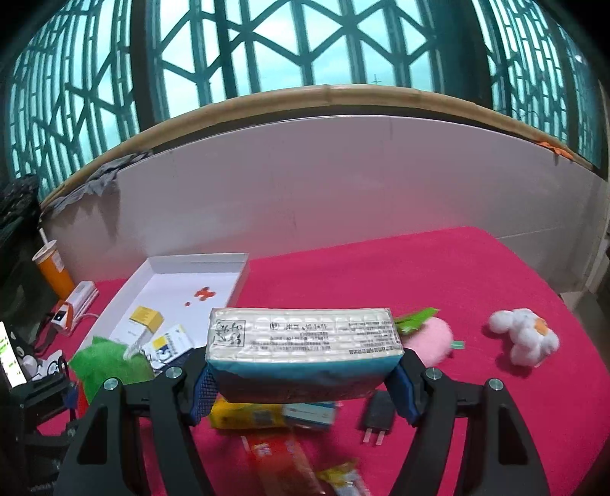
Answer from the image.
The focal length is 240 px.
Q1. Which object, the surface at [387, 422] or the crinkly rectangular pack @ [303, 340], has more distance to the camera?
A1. I'd go with the surface at [387, 422].

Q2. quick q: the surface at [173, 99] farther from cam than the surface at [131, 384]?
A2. Yes.

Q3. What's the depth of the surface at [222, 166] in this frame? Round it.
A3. About 37 centimeters from the camera.

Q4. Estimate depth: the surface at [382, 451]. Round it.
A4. Its depth is about 16 centimeters.

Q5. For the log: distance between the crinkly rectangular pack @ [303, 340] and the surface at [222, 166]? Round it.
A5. It's about 37 centimeters.

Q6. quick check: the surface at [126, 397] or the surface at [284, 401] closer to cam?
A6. The closer one is the surface at [126, 397].

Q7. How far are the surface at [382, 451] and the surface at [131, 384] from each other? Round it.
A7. I get 22 centimeters.

